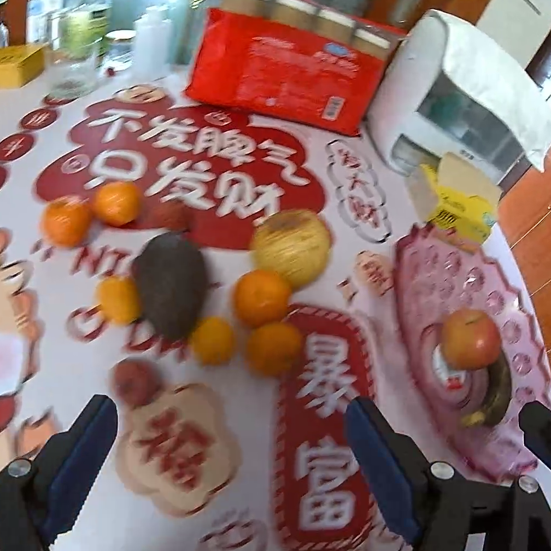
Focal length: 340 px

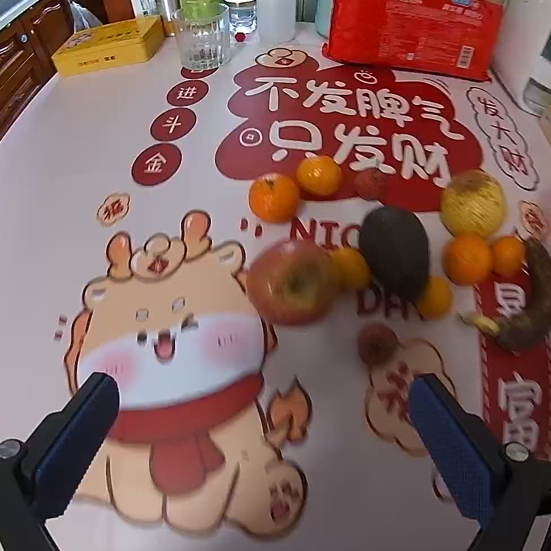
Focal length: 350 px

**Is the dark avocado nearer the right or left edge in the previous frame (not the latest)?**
left

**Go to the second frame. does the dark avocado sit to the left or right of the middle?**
right

